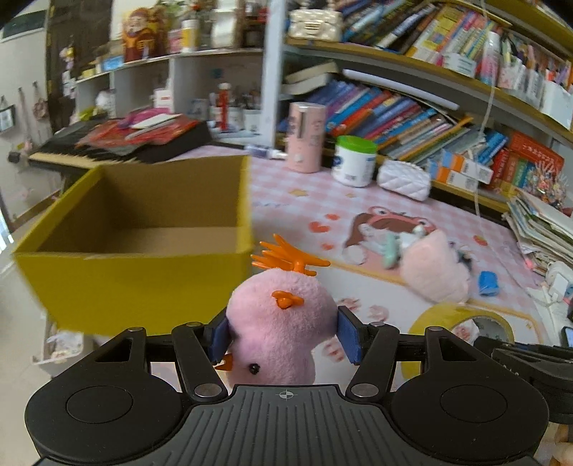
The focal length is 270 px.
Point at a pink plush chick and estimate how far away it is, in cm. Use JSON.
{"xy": [281, 313], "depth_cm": 11.4}
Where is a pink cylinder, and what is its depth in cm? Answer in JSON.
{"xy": [307, 118], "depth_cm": 53.2}
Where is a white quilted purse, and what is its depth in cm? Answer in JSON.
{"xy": [404, 178], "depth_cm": 53.6}
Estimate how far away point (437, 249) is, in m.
0.288
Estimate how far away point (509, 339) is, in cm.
13.7
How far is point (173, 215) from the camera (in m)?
0.387
